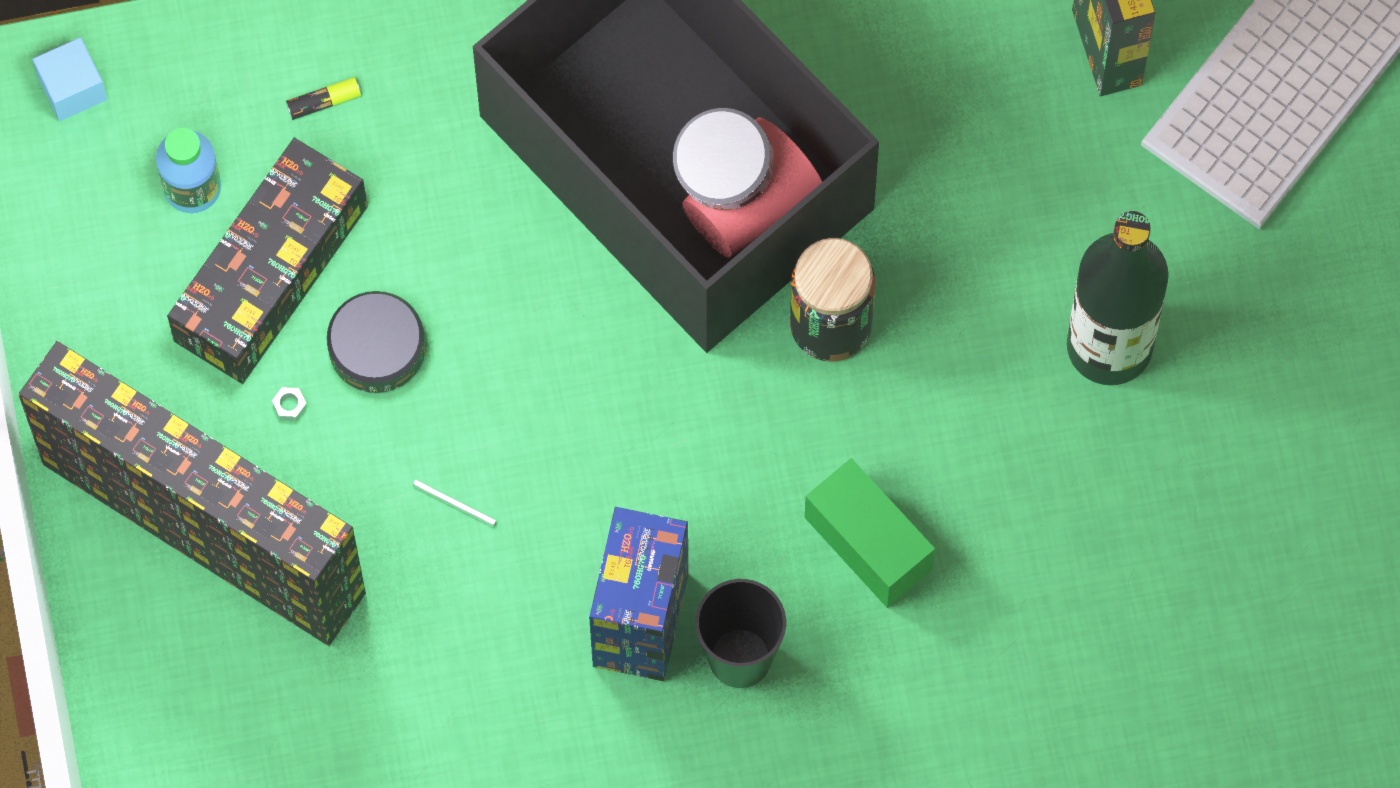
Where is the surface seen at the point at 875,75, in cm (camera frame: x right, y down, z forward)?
(15.6, -28.3, 535.0)

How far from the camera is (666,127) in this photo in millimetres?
5332

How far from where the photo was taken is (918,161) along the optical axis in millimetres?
5325

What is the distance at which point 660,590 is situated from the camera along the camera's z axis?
16.534 ft

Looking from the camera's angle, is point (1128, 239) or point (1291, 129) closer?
point (1128, 239)

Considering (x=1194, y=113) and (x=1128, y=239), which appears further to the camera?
(x=1194, y=113)

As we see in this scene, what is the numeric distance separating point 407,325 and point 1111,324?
0.62 metres

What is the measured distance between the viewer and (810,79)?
5.17 m

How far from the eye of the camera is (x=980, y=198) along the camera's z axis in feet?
17.43

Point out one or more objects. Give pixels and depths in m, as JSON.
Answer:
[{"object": "box", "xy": [193, 493], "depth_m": 5.021}, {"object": "cup", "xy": [740, 630], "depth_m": 5.185}]

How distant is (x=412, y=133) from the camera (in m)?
5.33

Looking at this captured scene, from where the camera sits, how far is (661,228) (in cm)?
530.2

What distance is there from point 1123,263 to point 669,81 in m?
0.53

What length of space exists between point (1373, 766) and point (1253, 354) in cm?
38.4

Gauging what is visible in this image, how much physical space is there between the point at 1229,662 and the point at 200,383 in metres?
0.93

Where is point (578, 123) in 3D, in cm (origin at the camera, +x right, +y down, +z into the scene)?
(-10.8, -24.0, 533.3)

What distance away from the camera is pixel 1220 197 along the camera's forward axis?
530.1cm
